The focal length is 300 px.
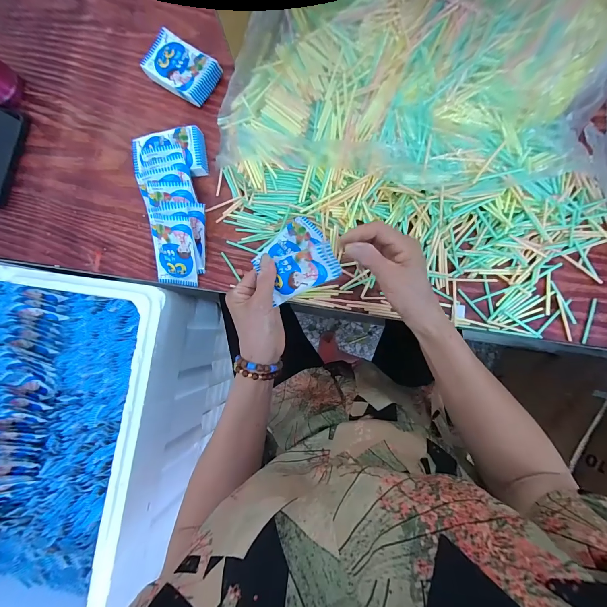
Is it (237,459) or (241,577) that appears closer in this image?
(241,577)

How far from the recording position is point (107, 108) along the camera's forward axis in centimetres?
51.1

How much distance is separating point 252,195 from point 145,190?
6.37 inches

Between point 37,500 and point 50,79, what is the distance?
76.4 centimetres

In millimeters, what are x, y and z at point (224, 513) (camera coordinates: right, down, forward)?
(-66, 175, 252)

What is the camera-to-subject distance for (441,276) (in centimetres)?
42.2

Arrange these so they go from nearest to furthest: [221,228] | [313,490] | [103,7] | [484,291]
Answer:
[313,490], [484,291], [221,228], [103,7]

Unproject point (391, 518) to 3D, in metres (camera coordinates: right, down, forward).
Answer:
(0.059, 0.145, 0.204)

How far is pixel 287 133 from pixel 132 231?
0.291m

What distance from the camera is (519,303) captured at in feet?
1.340

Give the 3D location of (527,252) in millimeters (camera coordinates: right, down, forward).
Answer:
(306, -70, 414)

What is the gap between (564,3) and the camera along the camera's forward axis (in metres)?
0.322

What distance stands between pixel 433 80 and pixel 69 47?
61.7 cm

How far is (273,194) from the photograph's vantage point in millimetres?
436

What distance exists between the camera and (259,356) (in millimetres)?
344

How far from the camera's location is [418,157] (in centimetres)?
39.6

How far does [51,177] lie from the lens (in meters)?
0.511

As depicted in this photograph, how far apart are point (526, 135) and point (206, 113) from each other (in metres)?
0.461

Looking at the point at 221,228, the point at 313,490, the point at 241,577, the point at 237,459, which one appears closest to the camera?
the point at 241,577

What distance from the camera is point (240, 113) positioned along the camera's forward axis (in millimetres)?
441

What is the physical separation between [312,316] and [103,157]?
0.724 meters

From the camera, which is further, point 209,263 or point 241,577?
point 209,263

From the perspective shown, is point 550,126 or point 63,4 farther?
point 63,4
